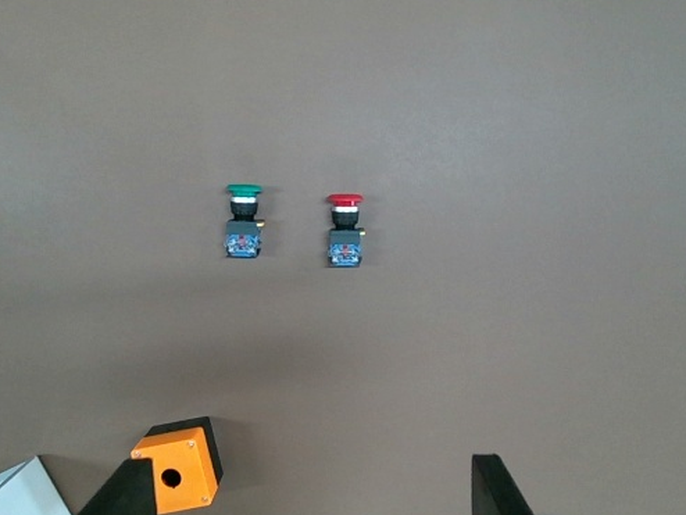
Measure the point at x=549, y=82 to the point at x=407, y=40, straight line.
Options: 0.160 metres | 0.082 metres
0.160 metres
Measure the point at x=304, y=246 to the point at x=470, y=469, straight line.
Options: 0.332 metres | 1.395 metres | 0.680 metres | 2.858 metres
0.332 metres
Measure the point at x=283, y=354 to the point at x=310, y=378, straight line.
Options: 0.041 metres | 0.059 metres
0.041 metres
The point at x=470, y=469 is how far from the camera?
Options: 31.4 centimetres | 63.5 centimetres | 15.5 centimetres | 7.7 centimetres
63.5 centimetres
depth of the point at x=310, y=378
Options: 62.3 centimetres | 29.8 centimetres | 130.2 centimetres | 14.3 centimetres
62.3 centimetres
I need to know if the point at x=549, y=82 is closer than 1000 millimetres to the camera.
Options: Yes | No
Yes
